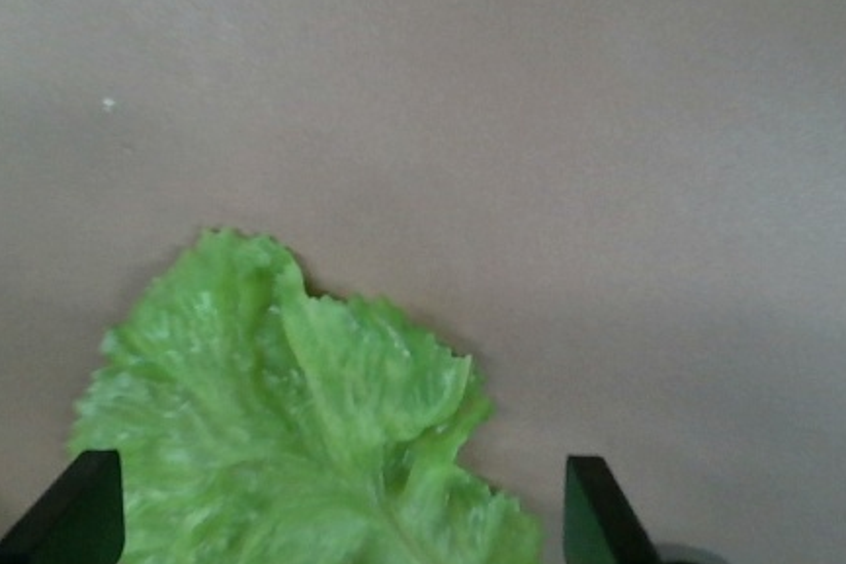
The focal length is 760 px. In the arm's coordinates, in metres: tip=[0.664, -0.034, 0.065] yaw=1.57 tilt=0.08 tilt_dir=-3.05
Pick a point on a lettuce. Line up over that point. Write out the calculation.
Lettuce: at (288, 428)
Spot straight below the gripper: (360, 408)
Error right in the image ≈ -0.021 m
Error up in the image ≈ -0.009 m
Image right, in the arm's axes = (cos(yaw), sin(yaw)) = (cos(1.57), sin(1.57)) = (0.001, 1.000)
Image up, in the arm's axes = (-sin(yaw), cos(yaw)) = (-1.000, 0.001)
Move = error right × image right + error up × image up = -0.021 × (0.001, 1.000) + (-0.009) × (-1.000, 0.001) = (0.009, -0.021) m
Target = tip + move = (0.664, -0.034) + (0.009, -0.021) = (0.673, -0.055) m
Length of the move = √(0.009² + (-0.021)²) = 0.023 m
Already lined up (within 0.02 m)? 0.023 ≥ 0.02, so no
